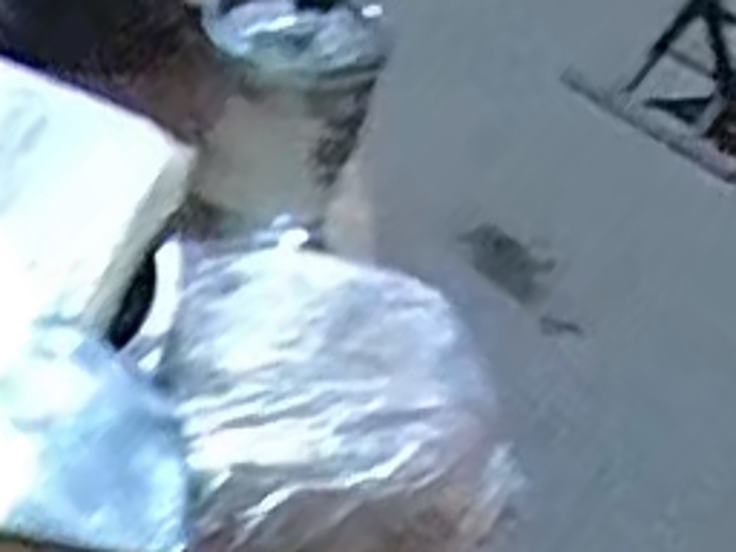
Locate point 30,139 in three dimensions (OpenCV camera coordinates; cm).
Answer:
(-14.3, -5.8, 69.9)

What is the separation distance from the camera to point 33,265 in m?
0.655

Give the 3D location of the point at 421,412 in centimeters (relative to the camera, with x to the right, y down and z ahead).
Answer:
(2.0, 5.2, 63.7)

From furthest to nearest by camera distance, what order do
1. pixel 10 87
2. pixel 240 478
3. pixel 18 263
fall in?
pixel 10 87, pixel 18 263, pixel 240 478

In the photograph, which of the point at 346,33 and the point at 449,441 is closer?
the point at 449,441

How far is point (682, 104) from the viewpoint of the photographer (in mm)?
2654

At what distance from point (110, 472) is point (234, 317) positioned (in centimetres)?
11.4

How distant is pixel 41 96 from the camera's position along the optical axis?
2.366 ft

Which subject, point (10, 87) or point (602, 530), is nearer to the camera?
point (10, 87)

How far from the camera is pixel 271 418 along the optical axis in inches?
24.77

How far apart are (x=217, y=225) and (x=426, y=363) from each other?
0.638 ft

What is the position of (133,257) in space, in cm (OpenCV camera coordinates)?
(-9.4, -0.8, 66.8)

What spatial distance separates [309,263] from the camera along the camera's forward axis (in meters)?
0.699

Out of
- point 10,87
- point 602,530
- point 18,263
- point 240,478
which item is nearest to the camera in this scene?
point 240,478

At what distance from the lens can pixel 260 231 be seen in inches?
32.06

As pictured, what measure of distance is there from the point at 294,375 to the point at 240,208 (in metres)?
0.197

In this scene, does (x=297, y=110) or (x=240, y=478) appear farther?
(x=297, y=110)

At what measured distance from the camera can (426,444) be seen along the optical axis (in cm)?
63.2

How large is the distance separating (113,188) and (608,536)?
35.44 inches

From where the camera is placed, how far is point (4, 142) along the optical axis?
0.687m

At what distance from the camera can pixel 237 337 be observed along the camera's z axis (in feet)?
2.083

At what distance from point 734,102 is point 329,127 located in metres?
2.106

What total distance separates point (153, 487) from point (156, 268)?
0.146m
